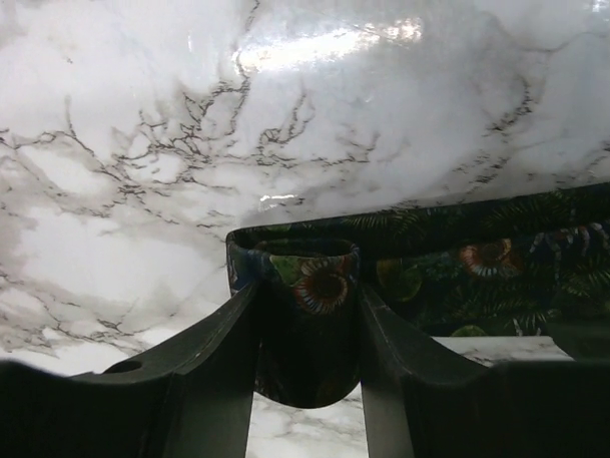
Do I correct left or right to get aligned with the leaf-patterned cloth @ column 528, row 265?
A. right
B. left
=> A
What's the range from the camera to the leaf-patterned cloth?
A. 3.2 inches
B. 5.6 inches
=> B
